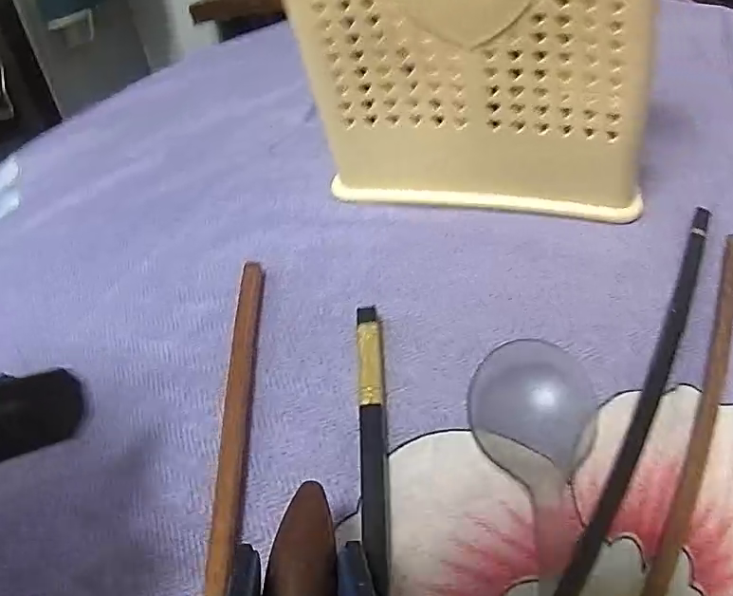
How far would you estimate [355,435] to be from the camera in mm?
161

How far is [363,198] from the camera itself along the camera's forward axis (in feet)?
0.815

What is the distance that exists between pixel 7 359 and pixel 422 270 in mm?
173

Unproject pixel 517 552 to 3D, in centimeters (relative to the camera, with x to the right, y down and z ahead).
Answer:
(3.8, 5.9, 12.8)

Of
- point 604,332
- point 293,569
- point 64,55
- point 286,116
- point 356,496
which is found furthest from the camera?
point 64,55

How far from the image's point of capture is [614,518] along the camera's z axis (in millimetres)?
130

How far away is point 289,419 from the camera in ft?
0.551

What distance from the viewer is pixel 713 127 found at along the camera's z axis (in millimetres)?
277

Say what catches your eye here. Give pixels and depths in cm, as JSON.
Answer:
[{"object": "translucent spoon", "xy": [534, 409], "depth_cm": 14.8}]

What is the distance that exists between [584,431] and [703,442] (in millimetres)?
36

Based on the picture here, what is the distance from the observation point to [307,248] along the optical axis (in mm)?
231

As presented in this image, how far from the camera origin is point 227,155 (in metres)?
0.307

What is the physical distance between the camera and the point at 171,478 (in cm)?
15.7

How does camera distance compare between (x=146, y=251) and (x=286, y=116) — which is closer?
(x=146, y=251)

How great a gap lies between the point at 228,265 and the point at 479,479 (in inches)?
5.31

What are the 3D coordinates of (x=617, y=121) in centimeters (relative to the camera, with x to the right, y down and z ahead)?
(9.2, -6.8, 19.5)

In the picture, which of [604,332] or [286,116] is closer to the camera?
[604,332]

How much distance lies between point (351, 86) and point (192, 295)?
0.102m
